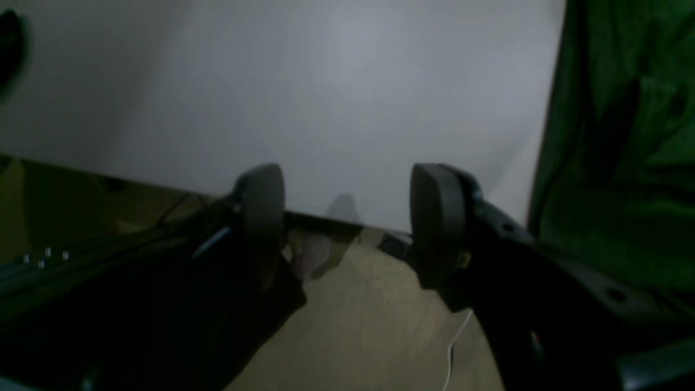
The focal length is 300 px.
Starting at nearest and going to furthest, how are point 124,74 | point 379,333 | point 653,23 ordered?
point 653,23, point 124,74, point 379,333

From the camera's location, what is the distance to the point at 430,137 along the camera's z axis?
0.200 metres

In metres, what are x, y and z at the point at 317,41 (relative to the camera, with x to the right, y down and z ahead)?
(-0.025, -0.110, 0.207)

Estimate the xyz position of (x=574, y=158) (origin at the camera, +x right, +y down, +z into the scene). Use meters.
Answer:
(0.137, -0.025, 0.181)

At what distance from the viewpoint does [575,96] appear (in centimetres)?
17.8

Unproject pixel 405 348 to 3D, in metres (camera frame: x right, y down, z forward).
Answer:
(0.187, 0.538, 1.054)

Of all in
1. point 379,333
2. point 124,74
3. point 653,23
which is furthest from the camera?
point 379,333

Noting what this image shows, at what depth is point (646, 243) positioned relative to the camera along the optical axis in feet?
0.583

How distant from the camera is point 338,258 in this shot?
42.22 inches

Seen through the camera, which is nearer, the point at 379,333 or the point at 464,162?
the point at 464,162

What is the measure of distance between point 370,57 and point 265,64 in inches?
3.04

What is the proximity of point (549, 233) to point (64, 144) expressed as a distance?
37.8 cm

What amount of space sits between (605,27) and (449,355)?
1.086 m

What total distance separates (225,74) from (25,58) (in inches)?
7.03

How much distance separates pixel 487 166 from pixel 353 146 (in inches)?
3.60

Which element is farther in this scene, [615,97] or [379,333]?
[379,333]

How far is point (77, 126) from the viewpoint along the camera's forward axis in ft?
0.789

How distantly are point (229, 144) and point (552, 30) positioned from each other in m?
0.231

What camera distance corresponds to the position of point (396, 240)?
3.282 ft

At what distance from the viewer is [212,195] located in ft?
0.774

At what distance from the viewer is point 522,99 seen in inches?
7.29

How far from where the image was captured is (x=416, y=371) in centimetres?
105.5
